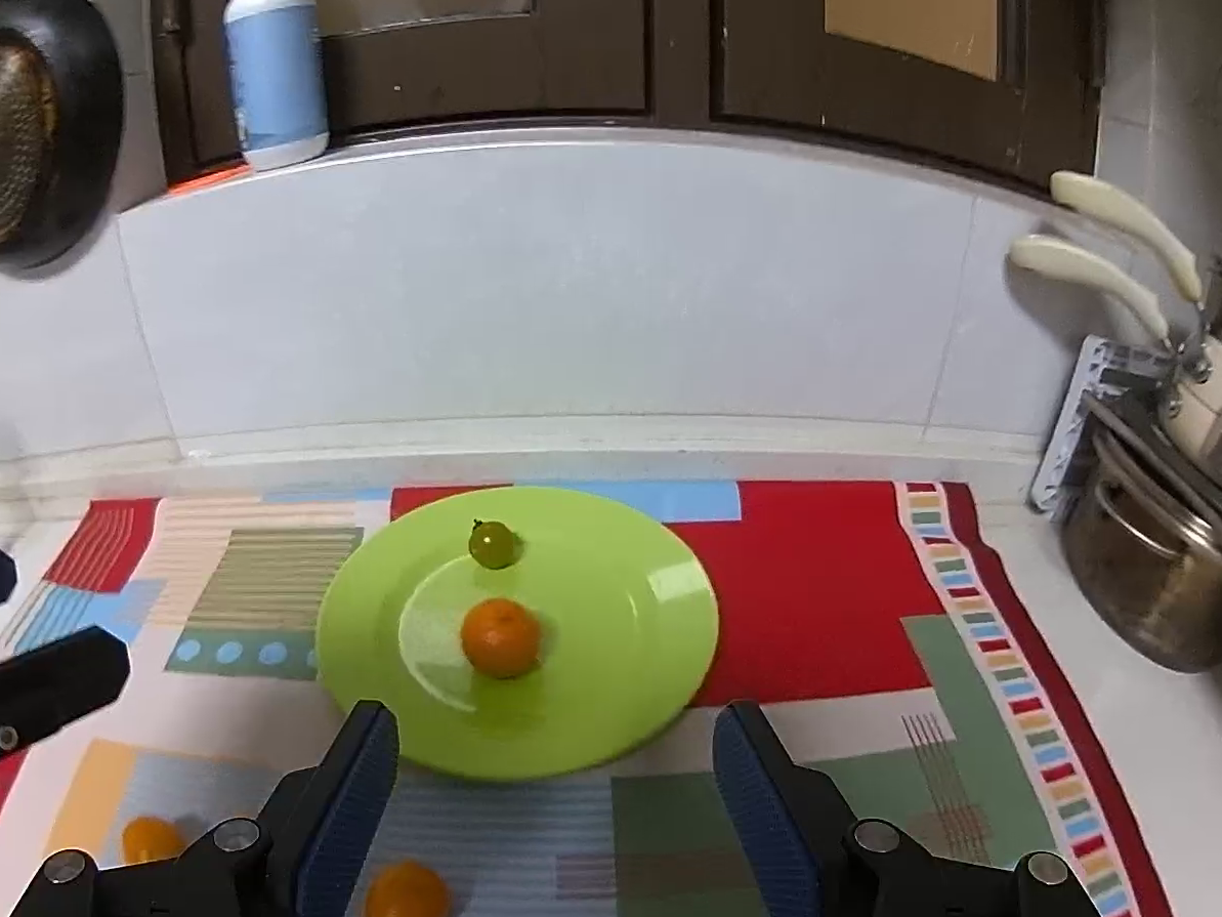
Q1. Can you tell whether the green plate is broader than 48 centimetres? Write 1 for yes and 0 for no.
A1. 0

